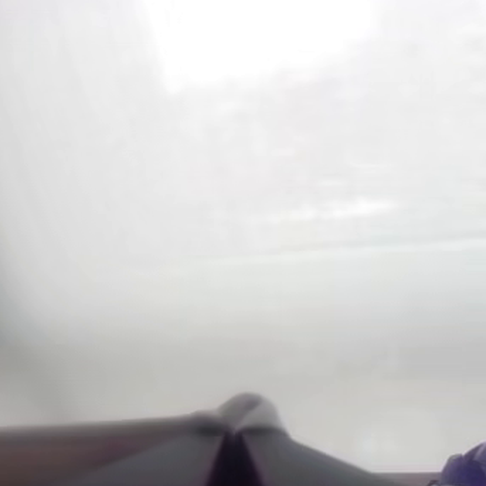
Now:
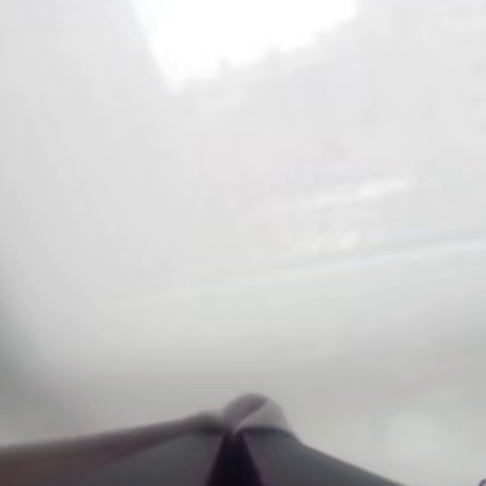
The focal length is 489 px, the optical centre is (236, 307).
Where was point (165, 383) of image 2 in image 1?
[151, 352]
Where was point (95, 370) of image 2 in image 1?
[85, 335]
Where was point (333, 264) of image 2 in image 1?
[325, 247]
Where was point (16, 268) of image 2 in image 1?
[20, 228]
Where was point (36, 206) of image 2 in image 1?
[48, 168]
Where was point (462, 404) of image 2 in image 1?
[435, 394]
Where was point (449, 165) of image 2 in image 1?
[441, 163]
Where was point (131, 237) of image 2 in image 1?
[136, 205]
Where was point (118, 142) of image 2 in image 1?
[136, 114]
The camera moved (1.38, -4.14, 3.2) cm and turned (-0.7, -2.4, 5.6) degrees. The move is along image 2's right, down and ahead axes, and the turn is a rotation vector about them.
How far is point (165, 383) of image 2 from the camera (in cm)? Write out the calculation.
Same point in image 1: (151, 352)
Lens distortion: small
Corrected for the turn = (151, 352) rotated by (0.7, 2.4, -5.6) degrees = (176, 353)
Disparity in y = 353 − 383 = -30 px
Pixels from centre = 353 − 307 = 46 px
Depth = (focal length × move down − pixels from centre × move ahead) / disparity = (489 × (-4.14) − 46 × 3.2) / (-30) = (-2024.46 − 147.2) / (-30) = -2171.66 / (-30) = 72.4 cm
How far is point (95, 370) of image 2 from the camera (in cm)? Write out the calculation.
Same point in image 1: (85, 335)
Lens distortion: too large to triangulate
Depth by eye ≈ 75.3 cm
